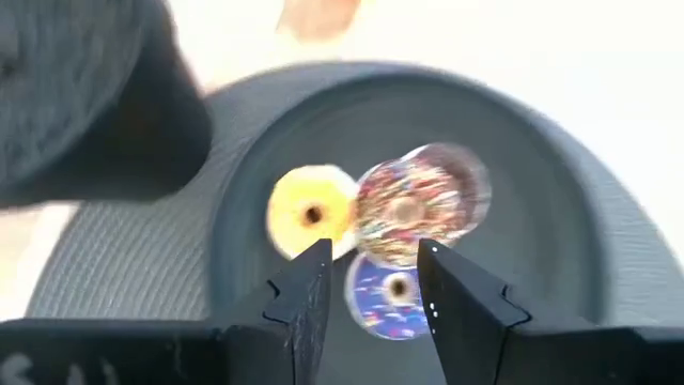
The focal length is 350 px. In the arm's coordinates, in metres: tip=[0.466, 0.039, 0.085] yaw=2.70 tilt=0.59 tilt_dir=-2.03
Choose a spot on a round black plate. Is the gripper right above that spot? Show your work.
Round black plate: pixel (534, 215)
Spot straight below the gripper: (364, 265)
Error right in the image ≈ 0.095 m
Error up in the image ≈ 0.027 m
Image right, in the arm's axes = (cos(yaw), sin(yaw)) = (cos(2.70), sin(2.70)) = (-0.904, 0.427)
Image up, in the arm's axes = (-sin(yaw), cos(yaw)) = (-0.427, -0.904)
Move = error right * image right + error up * image up = 0.095 * (-0.904, 0.427) + 0.027 * (-0.427, -0.904) = (-0.097, 0.016) m
Goal = tip + move = (0.466, 0.039) + (-0.097, 0.016) = (0.369, 0.055) m
Length of the move = sqrt((-0.097)^2 + 0.016^2) = 0.098 m
Lined up (within 0.02 m)? 0.098 >= 0.02, so no
